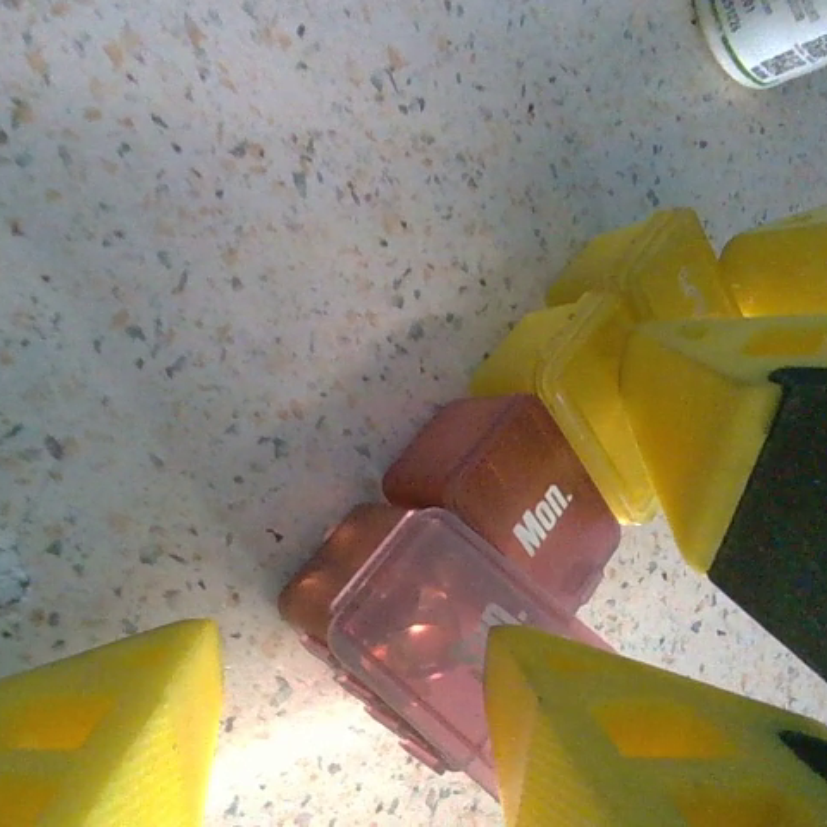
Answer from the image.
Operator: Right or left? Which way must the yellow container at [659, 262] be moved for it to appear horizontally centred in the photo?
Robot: left
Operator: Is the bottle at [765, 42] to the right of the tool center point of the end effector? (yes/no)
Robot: yes
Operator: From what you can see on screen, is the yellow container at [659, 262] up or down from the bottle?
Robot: down
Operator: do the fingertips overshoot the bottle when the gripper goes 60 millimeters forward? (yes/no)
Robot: no
